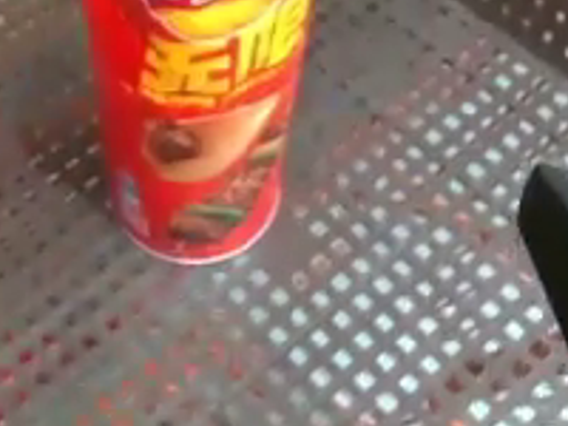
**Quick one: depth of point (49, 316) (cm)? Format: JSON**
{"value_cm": 36.9}

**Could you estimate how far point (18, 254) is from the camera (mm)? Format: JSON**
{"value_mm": 380}

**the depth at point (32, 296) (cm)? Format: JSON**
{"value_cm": 37.1}

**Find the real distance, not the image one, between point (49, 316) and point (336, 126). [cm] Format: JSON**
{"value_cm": 15.5}

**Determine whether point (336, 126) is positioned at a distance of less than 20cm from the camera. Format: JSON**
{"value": false}

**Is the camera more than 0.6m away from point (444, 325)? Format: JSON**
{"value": false}

